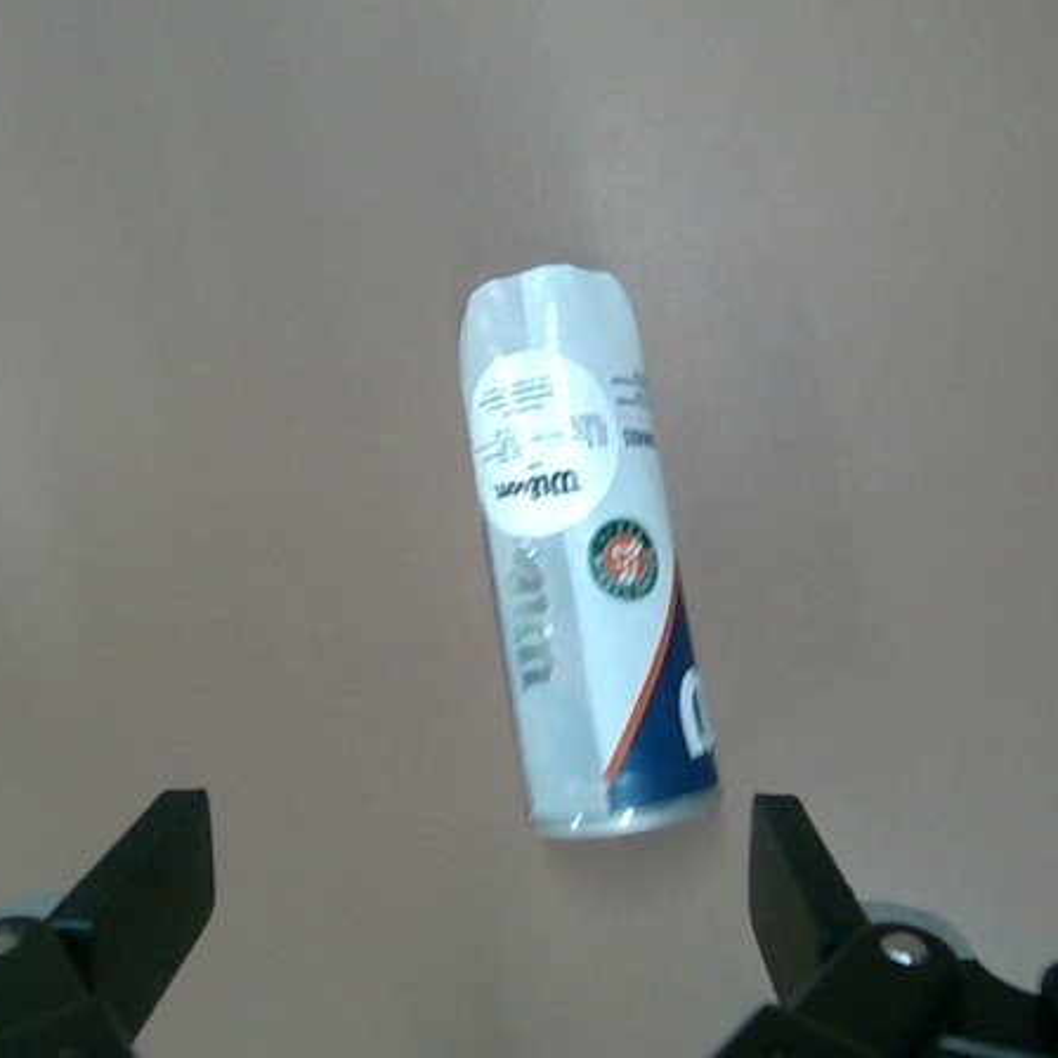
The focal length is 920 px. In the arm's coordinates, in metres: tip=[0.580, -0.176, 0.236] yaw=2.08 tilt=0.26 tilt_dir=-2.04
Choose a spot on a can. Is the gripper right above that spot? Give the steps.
Can: pixel (608, 686)
Spot straight below the gripper: (580, 731)
Error right in the picture ≈ 0.010 m
Error up in the picture ≈ 0.016 m
Picture right, in the arm's axes = (cos(yaw), sin(yaw)) = (cos(2.08), sin(2.08)) = (-0.487, 0.873)
Picture up, in the arm's axes = (-sin(yaw), cos(yaw)) = (-0.873, -0.487)
Move = error right * picture right + error up * picture up = 0.010 * (-0.487, 0.873) + 0.016 * (-0.873, -0.487) = (-0.019, 0.001) m
New position = tip + move = (0.580, -0.176) + (-0.019, 0.001) = (0.561, -0.175) m
Distance to move = sqrt((-0.019)^2 + 0.001^2) = 0.019 m
Lined up (within 0.02 m)? 0.019 < 0.02, so yes
